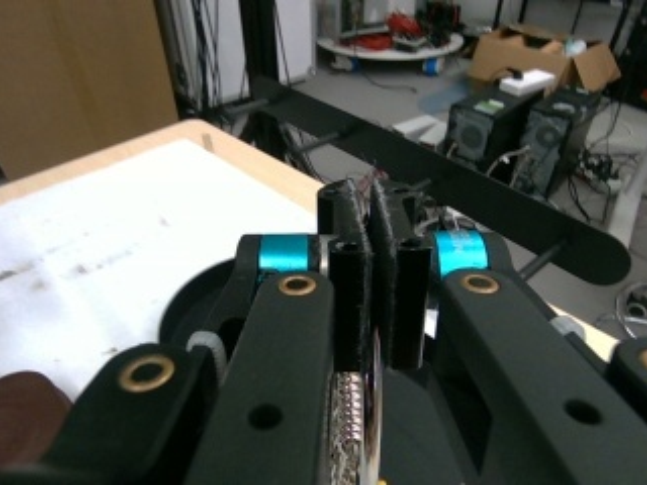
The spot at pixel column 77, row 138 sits 5.8 feet from the camera.
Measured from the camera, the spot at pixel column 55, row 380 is 1.1 feet away.
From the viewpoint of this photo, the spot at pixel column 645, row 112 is 7.6 feet away.
